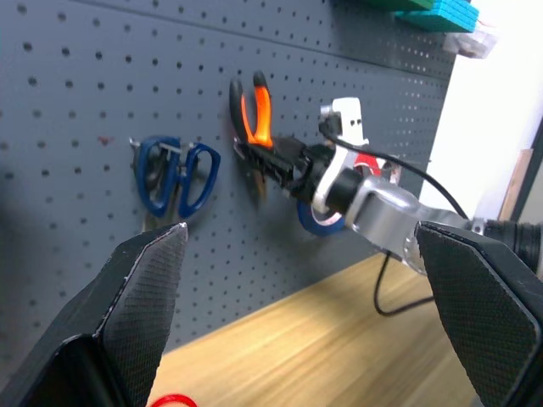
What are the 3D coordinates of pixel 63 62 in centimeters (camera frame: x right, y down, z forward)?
(-17.0, -11.9, 27.1)

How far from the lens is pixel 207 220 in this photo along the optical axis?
412 millimetres

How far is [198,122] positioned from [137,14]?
11.7cm

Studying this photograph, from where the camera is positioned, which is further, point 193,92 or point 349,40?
point 349,40

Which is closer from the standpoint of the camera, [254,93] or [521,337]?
[521,337]

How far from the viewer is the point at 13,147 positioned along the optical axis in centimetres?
27.1

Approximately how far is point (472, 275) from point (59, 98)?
320mm

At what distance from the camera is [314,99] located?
47.5 centimetres

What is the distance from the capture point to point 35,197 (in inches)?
11.56

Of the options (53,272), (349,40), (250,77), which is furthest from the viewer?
(349,40)

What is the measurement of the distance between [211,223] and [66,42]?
23.5 centimetres

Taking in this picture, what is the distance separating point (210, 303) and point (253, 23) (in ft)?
1.21

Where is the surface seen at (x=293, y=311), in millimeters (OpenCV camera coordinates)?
(38, 167, 530)

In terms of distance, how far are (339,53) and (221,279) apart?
36.8 cm

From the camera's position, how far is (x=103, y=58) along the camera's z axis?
289mm

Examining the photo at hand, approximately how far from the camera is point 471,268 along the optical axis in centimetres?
7.7

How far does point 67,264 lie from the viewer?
0.33 meters

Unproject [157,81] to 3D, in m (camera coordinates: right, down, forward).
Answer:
(-0.110, -0.122, 0.326)

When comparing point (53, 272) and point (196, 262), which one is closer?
point (53, 272)

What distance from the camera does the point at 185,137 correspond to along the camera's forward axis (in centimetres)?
36.7

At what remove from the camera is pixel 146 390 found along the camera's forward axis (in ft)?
0.24

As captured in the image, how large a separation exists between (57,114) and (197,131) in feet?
0.45

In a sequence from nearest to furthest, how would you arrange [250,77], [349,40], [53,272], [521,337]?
[521,337] → [53,272] → [250,77] → [349,40]
